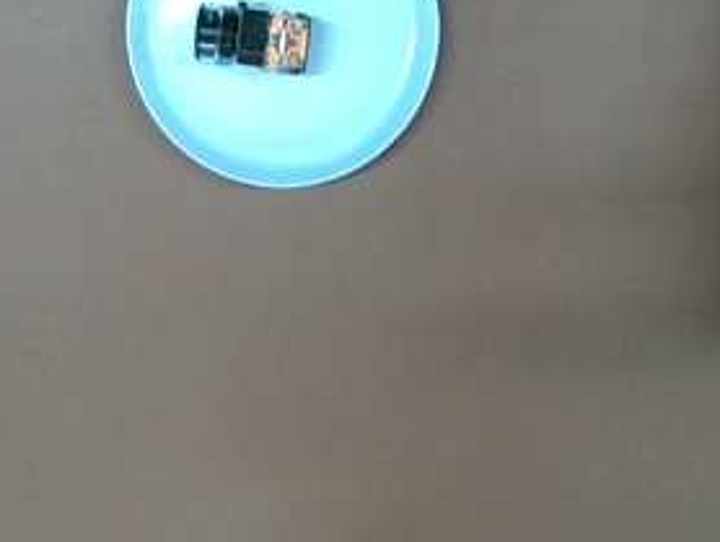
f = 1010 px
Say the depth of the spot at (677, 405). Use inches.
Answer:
25.9
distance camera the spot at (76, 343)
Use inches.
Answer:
25.3
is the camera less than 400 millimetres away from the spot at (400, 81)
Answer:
No
